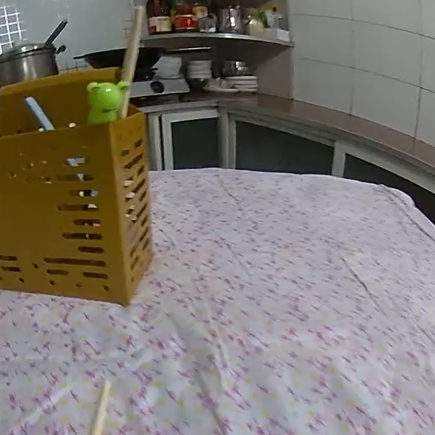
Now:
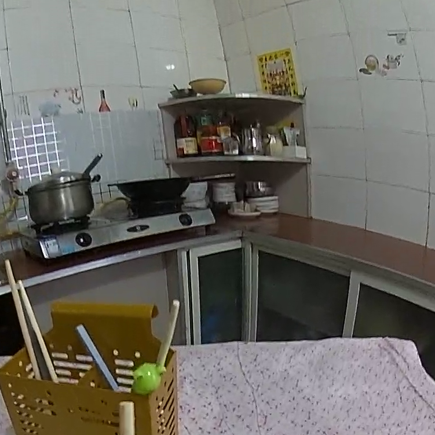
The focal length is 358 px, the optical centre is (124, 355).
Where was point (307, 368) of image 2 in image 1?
[296, 191]
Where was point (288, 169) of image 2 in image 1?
[269, 50]
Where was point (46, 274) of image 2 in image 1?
hidden
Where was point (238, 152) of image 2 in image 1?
[215, 30]
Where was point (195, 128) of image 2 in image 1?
[169, 8]
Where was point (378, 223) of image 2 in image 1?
[364, 110]
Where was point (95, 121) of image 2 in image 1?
[60, 1]
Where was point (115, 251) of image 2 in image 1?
hidden
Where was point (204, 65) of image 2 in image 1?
out of view
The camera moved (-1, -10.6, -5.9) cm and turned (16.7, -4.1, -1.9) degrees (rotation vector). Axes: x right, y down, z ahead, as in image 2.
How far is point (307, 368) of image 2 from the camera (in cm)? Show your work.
Same point in image 1: (296, 191)
Lens distortion: too large to triangulate
Depth by eye ~ 47.7 cm
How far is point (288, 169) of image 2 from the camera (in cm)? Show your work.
Same point in image 1: (269, 50)
Lens distortion: too large to triangulate
Depth by eye ~ 156.1 cm
